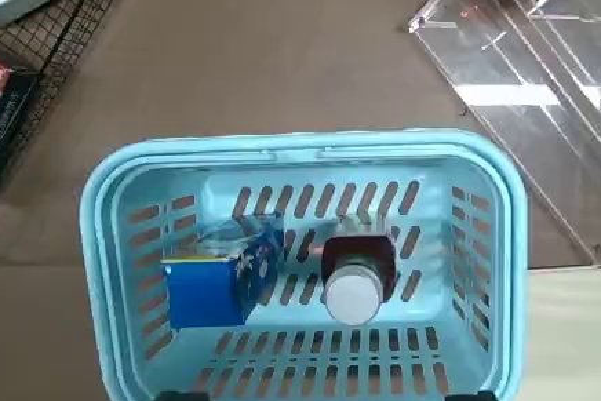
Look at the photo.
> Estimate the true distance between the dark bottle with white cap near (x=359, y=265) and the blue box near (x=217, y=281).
~0.104 m
